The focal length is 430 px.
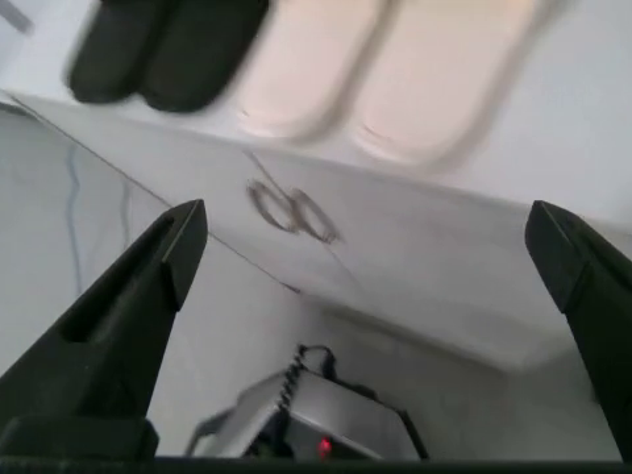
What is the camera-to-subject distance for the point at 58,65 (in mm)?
463

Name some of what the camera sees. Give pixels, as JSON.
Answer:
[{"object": "handles", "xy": [290, 210]}]

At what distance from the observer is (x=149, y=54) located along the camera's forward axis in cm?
39.3

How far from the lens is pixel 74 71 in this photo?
0.429 meters

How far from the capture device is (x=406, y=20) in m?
0.325
